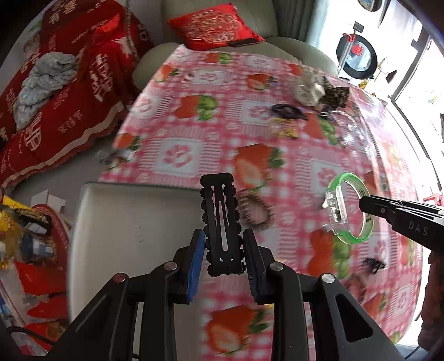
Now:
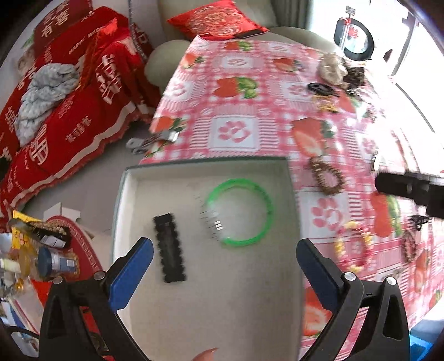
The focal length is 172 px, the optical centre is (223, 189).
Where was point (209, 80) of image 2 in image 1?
[175, 97]
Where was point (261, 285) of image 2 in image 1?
hidden
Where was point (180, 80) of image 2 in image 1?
[149, 95]
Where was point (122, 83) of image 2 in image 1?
[113, 83]
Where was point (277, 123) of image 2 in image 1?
[222, 149]
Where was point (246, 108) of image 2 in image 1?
[196, 132]
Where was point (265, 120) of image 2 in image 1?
[210, 145]
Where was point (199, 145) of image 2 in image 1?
[146, 166]
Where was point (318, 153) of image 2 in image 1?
[257, 184]
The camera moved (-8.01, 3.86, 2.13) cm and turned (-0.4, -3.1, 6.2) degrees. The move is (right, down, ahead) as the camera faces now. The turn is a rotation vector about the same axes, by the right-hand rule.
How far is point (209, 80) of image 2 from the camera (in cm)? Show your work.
Match in image 1: (175, 97)
Lens distortion: too large to triangulate
Estimated depth ≈ 30.9 cm
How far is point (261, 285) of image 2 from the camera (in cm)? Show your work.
Match in image 1: hidden, so can't triangulate
Estimated depth ≈ 16.4 cm
